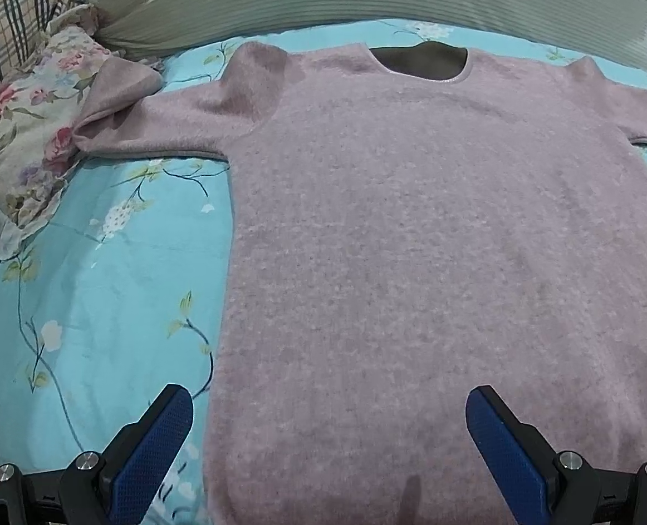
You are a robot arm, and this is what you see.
[request] How much distance separates the camera from the spot at (185,405)?
a: 10.2 cm b: 16.8 cm c: 6.3 cm
[reply] a
[request] Give me the range from the camera to the spot at (551,144).
a: 29.7 cm b: 48.5 cm c: 18.1 cm d: 79.4 cm
[reply] a
[request] How far off is the spot at (407,394) from whoever took this picture?
a: 79.3 cm b: 16.8 cm c: 7.8 cm d: 36.5 cm
[reply] b
[request] Who's closer to the camera, the spot at (104,244) or the spot at (598,286)?
a: the spot at (104,244) b: the spot at (598,286)
[reply] b
[request] What distance separates the spot at (200,215) from the camera?
a: 75.4 cm b: 122.4 cm c: 46.4 cm d: 28.6 cm
[reply] d
[request] What is the distance between the spot at (551,144) and the spot at (185,405), measured point to point?
a: 14.7 cm b: 39.5 cm c: 24.1 cm d: 64.6 cm
[reply] b
